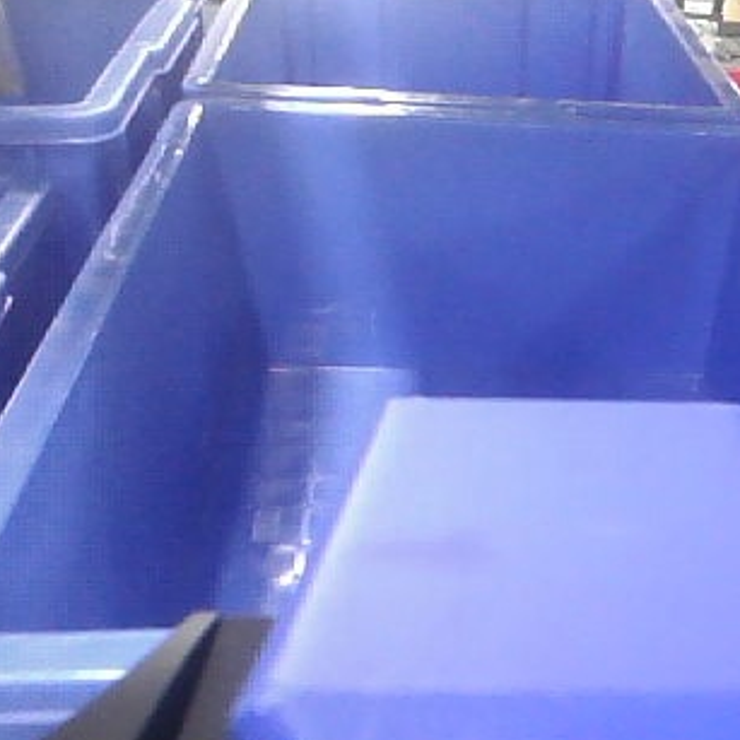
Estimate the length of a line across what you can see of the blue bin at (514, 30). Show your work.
True size ~ 34.2 cm
Opposite edges: (218, 17), (697, 39)
Size in pixels = sqrt((697 - 218)**2 + (39 - 17)**2) = 480 px
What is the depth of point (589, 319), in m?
0.76
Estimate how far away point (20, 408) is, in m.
0.40
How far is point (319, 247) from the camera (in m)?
0.72
